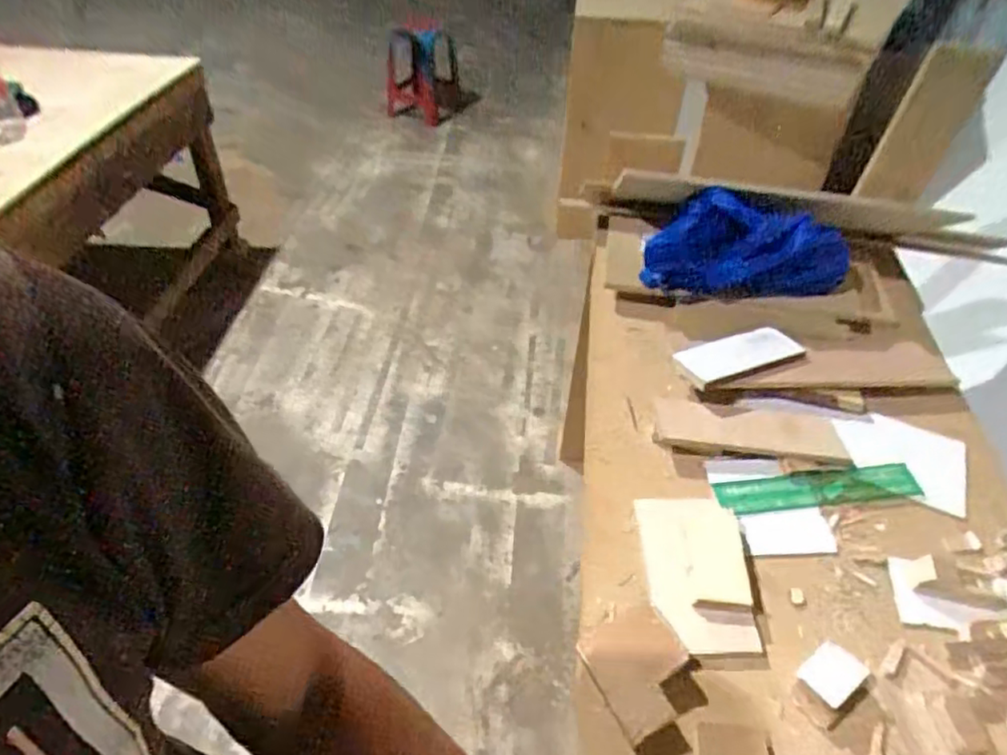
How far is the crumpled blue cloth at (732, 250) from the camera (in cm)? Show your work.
Endpoints: (643, 243), (850, 255)
Real span ≈ 29.4 cm
Apparent span = sqrt((850 - 643)^2 + (255 - 243)^2) = 207 px
Focal length ≈ 630 px
Depth = focal length * real span / apparent span = 630 * 29.4 / 207 = 89.5 cm
